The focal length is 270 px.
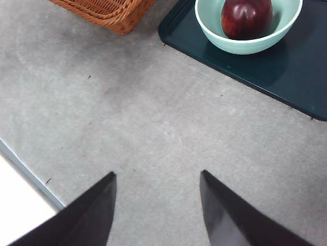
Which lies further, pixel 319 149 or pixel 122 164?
pixel 122 164

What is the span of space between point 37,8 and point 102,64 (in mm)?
203

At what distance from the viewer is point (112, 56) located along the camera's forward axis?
0.411 metres

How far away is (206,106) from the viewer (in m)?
0.345

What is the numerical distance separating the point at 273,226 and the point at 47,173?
0.338 metres

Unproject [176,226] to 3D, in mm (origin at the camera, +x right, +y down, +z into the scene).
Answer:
(13, 112, 300)

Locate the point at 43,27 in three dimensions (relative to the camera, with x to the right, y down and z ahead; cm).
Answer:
(-21.0, -16.7, 46.9)

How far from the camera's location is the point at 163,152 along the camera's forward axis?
1.097 ft

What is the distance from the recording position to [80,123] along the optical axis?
0.378m

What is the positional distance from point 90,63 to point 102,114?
9.4 centimetres

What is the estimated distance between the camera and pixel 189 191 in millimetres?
311

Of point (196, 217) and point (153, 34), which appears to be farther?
point (153, 34)

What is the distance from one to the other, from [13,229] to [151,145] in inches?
7.87

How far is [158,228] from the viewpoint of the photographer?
30.3cm

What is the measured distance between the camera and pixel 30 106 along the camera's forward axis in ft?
1.342

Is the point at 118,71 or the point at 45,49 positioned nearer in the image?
the point at 118,71

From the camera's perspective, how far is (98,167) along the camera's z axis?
13.64 inches
